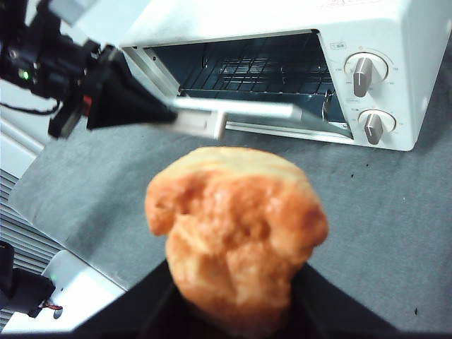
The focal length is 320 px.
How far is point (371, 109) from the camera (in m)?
0.322
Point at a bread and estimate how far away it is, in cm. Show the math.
Pixel: (237, 210)
Endpoints: (172, 275), (315, 195)
Size in the image = sqrt((315 - 172)^2 + (275 - 195)^2) = 164 px
Physical size: about 4.1 cm
Distance = focal length * physical size / size in the image = 320 * 4.1 / 164 = 8.0 cm
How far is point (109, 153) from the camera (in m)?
0.679
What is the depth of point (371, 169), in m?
0.394
